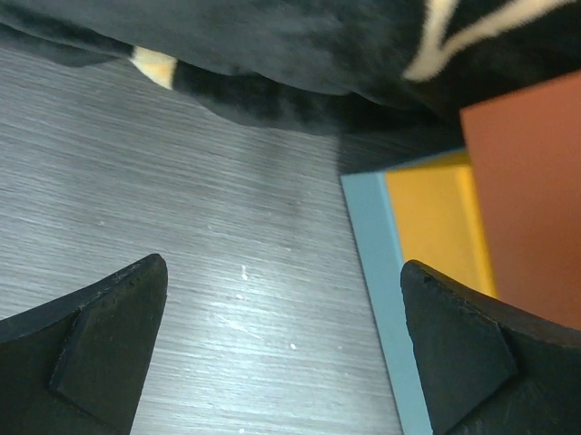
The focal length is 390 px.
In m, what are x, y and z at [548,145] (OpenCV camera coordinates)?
(0.072, -0.020, 0.108)

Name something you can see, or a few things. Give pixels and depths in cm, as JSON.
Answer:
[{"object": "orange box", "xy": [575, 180], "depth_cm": 10.4}]

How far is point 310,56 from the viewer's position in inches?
7.17

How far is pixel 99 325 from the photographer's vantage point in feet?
0.309

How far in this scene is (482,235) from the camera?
0.144 meters

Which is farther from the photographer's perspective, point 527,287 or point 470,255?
point 470,255

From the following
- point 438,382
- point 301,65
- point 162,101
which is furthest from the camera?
point 162,101

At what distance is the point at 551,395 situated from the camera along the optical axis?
0.064 meters

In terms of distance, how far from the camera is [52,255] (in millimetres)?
253

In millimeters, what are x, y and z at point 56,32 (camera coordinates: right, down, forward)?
(-116, -92, 192)

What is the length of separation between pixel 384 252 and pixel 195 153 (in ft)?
0.460

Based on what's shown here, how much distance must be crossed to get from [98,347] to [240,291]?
18.7 centimetres

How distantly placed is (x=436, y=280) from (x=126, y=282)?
9.0cm

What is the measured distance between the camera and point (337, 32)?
164 mm

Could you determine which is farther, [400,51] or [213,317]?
[213,317]

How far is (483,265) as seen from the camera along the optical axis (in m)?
0.149

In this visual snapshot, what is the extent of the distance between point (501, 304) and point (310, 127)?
19.4 centimetres

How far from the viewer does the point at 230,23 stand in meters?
0.166
